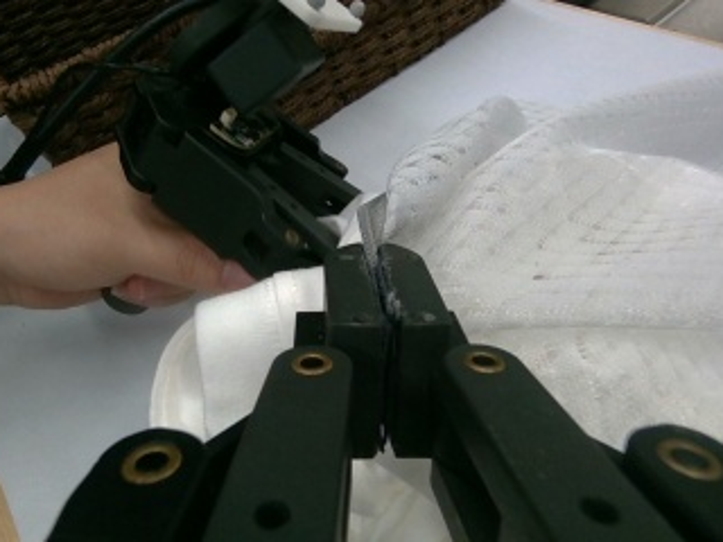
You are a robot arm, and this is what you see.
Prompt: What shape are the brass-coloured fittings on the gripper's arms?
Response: Round rings

Prompt: How long would a straight line from pixel x=208, y=452 to pixel x=529, y=66 be, in centimetres? Reply in plain English.
Response: Roughly 37.9 cm in a straight line.

Prompt: What distance is there between the cloth near x=236, y=328 and pixel x=430, y=409, in centimetres? Reply in plain English.
Response: About 6.2 cm.

Prompt: Does pixel x=276, y=75 fall at a range of less than 21 cm from the camera?
Response: yep

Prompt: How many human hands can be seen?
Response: One

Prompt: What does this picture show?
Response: A black gripper pinches part of a white garment-like fabric on a pale surface, while a person's hand holds another black device beside it, with brown woven wicker behind.

